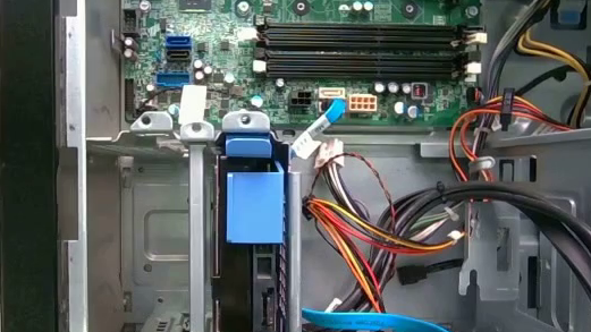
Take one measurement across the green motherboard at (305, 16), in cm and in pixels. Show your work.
Actual size: about 24.5 cm
Edges: (124, 16), (479, 16)
Apparent size = 479 - 124 = 355 px
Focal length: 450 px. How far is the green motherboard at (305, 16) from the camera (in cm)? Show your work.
Distance = focal length * actual size / apparent size = 450 * 24.5 / 355 = 31.1 cm
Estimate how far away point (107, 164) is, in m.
0.278
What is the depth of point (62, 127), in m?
0.153
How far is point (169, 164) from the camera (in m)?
0.321
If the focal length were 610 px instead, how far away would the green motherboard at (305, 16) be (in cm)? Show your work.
Distance = focal length * actual size / apparent size = 610 * 24.5 / 355 = 42.1 cm
